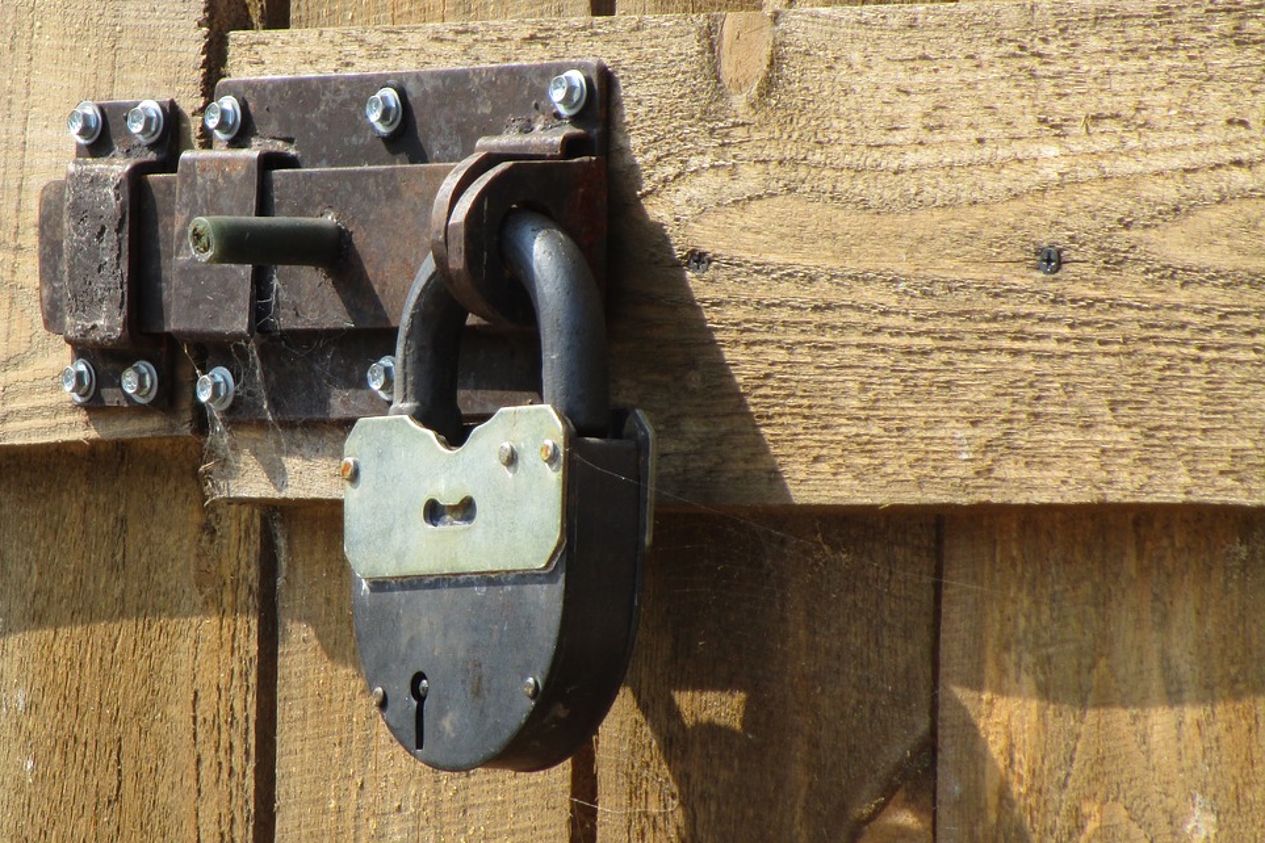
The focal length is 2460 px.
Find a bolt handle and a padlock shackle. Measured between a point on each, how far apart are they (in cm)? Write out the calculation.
Bolt handle: at (267, 239), depth: about 64.7 cm
Padlock shackle: at (552, 322), depth: about 60.1 cm
Offset across the image: about 7.6 cm
Depth offset = 64.7 - 60.1 = 4.6 cm
Total distance = sqrt(offset across the image^2 + depth offset^2) = sqrt(7.6^2 + 4.6^2) = 8.9 cm
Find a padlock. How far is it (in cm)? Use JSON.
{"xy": [498, 529], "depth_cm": 60.2}
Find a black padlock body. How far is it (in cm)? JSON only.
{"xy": [515, 633], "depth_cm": 59.9}
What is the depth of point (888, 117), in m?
0.62
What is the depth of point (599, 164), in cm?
63.8
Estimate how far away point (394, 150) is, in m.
0.67
